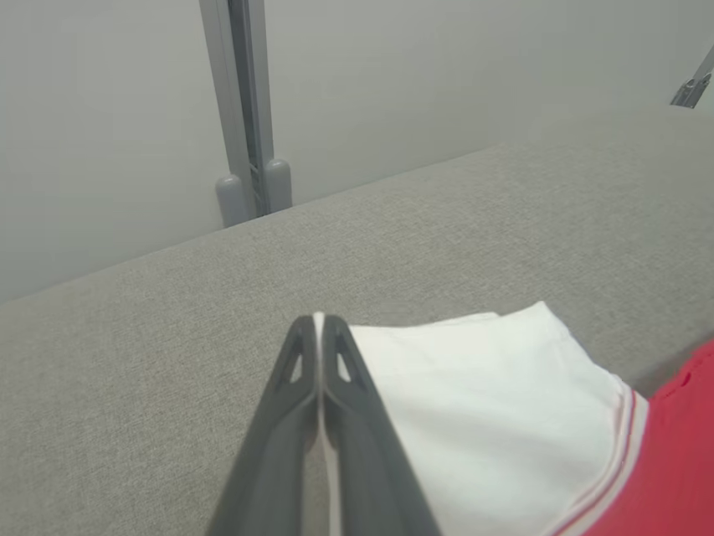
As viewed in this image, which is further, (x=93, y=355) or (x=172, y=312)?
(x=172, y=312)

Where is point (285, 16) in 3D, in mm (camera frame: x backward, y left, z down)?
(-430, 74, -257)

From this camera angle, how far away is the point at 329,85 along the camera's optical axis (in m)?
0.50

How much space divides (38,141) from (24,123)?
2.2 cm

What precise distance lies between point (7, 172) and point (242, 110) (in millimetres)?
259

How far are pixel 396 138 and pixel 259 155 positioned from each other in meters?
0.20

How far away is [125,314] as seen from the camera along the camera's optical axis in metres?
0.23

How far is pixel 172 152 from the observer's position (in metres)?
0.48

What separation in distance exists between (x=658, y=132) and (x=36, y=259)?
754 mm

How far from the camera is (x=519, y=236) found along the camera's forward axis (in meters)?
0.31

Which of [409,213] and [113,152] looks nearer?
[409,213]

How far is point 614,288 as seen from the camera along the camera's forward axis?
0.914 ft

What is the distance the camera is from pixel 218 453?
0.579 feet

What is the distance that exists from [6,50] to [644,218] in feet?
1.82

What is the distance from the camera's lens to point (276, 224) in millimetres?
308

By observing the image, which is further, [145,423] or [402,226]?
[402,226]

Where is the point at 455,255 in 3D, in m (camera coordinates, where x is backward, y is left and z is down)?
(-0.289, -0.067, -0.008)

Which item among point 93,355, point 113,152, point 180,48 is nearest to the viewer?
point 93,355

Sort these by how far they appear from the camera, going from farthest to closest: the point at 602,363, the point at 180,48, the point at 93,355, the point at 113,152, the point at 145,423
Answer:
the point at 113,152, the point at 180,48, the point at 602,363, the point at 93,355, the point at 145,423

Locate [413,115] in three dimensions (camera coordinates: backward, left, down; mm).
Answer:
(-601, -78, -214)

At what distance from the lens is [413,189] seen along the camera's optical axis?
35.7 cm

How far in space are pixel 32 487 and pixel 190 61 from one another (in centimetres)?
40.0

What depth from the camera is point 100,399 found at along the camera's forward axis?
19.0cm
